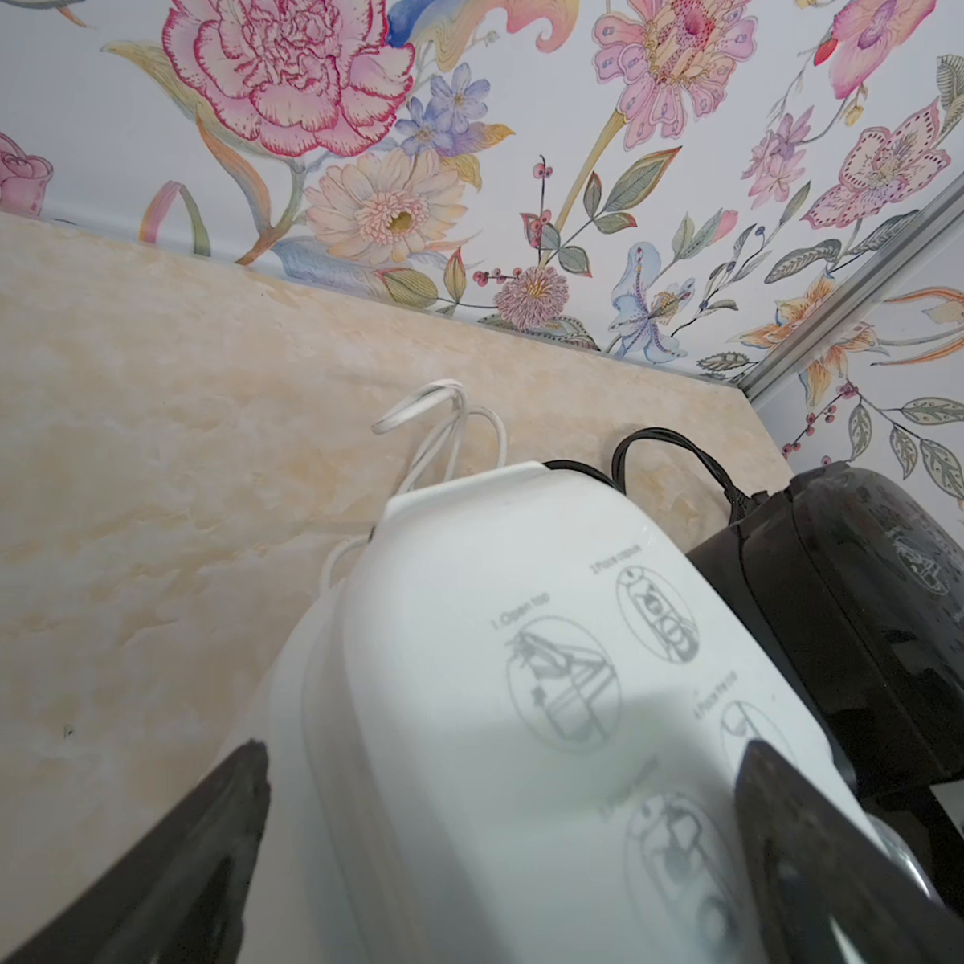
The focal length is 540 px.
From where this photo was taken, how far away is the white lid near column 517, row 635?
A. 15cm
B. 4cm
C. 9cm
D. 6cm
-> C
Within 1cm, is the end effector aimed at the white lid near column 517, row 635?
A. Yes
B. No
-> B
